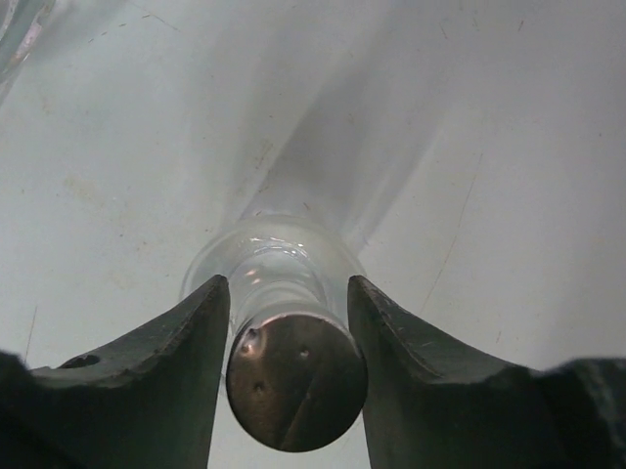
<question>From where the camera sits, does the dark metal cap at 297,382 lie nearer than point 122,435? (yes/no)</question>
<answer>no</answer>
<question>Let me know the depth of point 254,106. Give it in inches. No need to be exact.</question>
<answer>13 inches</answer>
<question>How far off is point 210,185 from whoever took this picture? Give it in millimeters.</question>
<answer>320 millimeters</answer>
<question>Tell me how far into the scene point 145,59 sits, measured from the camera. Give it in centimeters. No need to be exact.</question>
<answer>32 centimeters</answer>
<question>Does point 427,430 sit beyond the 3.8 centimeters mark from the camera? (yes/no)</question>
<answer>yes</answer>
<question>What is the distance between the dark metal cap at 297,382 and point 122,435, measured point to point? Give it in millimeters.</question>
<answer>43 millimeters</answer>
